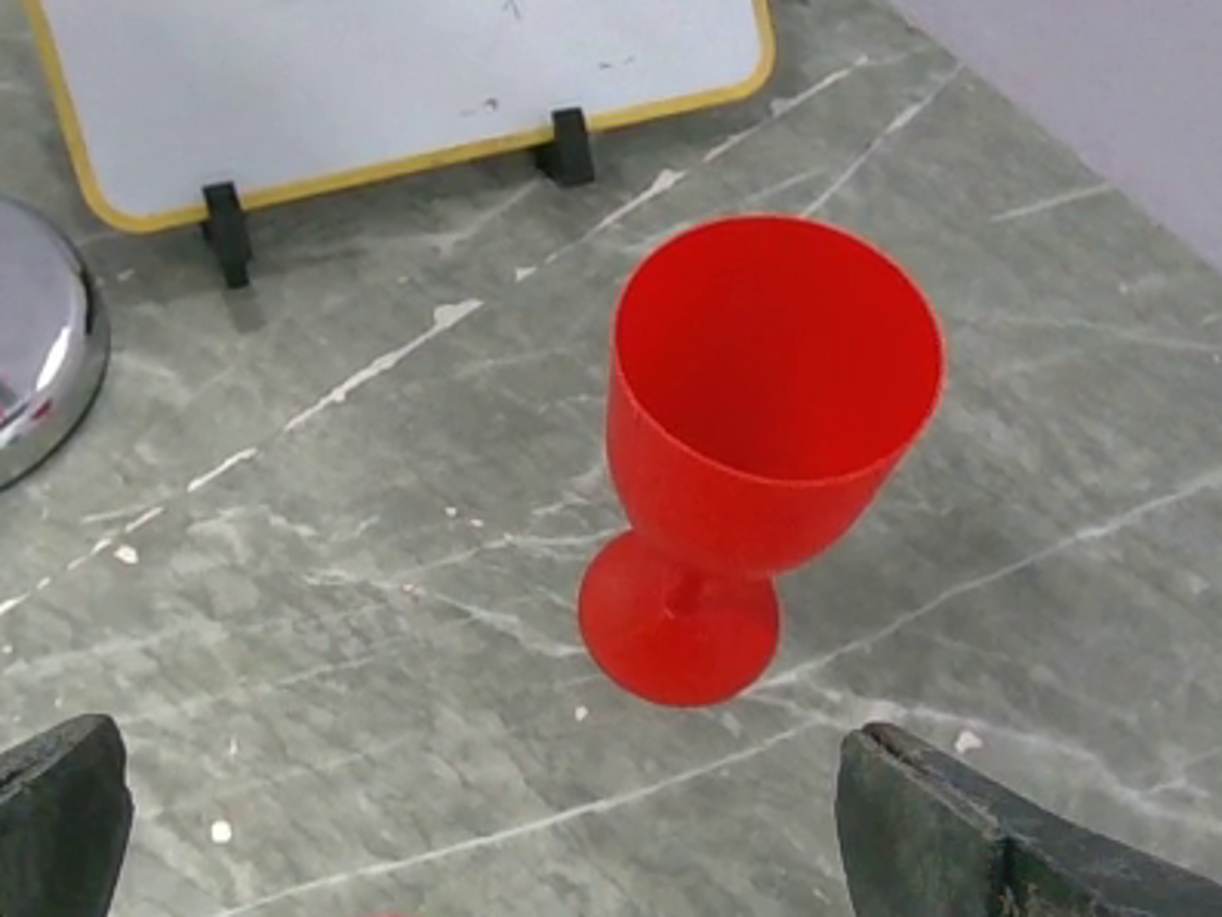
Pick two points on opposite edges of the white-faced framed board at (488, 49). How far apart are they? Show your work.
Actual span ≈ 30.3 cm
Edge pixels: (41, 49), (774, 49)
Span in the image = 774 − 41 = 733 px
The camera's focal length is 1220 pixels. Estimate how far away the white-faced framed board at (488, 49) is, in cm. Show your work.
Depth = focal length × actual span / span in the image = 1220 × 30.3 / 733 = 50.4 cm
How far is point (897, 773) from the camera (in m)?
0.13
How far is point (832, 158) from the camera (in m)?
0.55
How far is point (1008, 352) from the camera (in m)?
0.51
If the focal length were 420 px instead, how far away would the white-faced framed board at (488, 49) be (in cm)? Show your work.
Depth = focal length × actual span / span in the image = 420 × 30.3 / 733 = 17.4 cm
